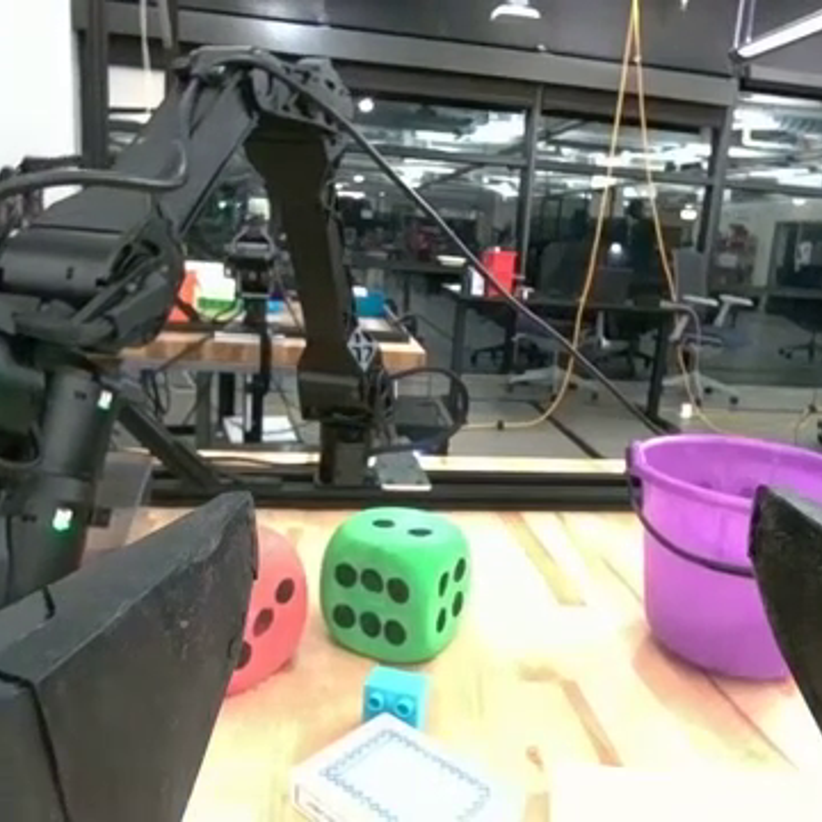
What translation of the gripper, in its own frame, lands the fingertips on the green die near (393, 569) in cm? Shift 4.5 cm to the left, 20.3 cm down and 30.1 cm forward.
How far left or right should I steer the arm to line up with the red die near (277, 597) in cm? It's 11.3 cm to the left.
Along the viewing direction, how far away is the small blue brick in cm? Roughly 39.5 cm from the viewpoint.
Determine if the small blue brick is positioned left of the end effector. Yes
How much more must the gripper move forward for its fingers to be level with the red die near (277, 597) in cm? That'd be 27.9 cm.
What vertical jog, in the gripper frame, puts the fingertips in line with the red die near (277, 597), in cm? The up/down move of the end effector in its own frame that lines it up with the red die near (277, 597) is 20.9 cm down.
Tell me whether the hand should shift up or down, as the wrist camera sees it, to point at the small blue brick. It's down.
